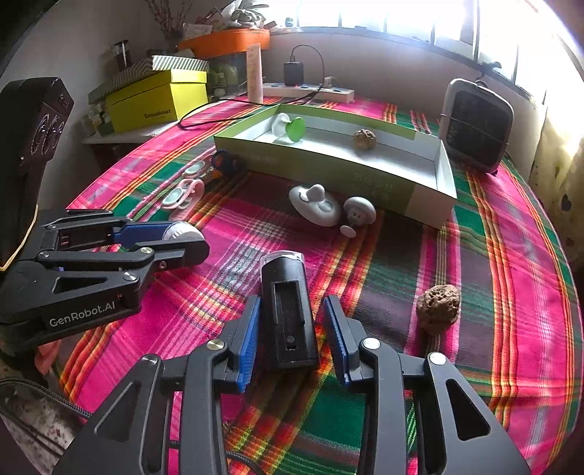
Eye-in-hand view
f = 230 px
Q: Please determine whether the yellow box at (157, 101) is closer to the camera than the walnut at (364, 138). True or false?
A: False.
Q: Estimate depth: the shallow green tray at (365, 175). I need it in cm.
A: 16.8
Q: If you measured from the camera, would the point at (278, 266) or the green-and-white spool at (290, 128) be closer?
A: point at (278, 266)
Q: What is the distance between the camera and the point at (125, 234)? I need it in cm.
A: 12.3
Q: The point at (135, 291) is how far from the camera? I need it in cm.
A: 7.9
